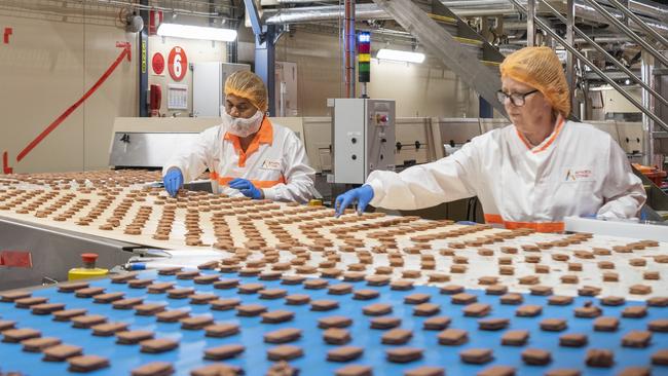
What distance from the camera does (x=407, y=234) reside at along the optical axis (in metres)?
3.16

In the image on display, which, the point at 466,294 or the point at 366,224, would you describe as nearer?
the point at 466,294

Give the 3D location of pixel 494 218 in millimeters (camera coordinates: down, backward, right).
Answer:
(137, -3922, 726)

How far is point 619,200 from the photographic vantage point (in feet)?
11.8

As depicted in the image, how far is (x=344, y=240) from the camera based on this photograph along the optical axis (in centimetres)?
295

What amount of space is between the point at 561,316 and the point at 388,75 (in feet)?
42.5

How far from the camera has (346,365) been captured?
142 centimetres

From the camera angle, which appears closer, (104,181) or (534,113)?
(534,113)

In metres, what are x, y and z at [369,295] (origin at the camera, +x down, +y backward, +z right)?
(0.24, -1.95, 0.08)

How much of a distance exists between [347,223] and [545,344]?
1.98 meters

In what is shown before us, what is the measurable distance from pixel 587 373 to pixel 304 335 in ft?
1.71

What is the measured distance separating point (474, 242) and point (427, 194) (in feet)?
3.43

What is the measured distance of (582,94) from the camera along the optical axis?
472 inches

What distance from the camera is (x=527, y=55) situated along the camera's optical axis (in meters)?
3.67

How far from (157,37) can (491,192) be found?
7248mm

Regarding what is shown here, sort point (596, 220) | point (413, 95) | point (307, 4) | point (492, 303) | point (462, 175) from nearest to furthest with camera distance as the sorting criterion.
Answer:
1. point (492, 303)
2. point (596, 220)
3. point (462, 175)
4. point (307, 4)
5. point (413, 95)

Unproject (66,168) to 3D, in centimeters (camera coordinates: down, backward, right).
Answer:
(-20, -925, -285)

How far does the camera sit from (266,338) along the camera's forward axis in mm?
1568

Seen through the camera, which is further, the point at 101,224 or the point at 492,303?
the point at 101,224

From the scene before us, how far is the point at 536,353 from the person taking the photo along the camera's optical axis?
1415mm

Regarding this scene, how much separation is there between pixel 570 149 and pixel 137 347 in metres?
2.57

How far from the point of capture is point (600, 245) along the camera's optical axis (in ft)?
9.37

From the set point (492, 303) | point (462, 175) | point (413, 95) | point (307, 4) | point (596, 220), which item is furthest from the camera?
point (413, 95)
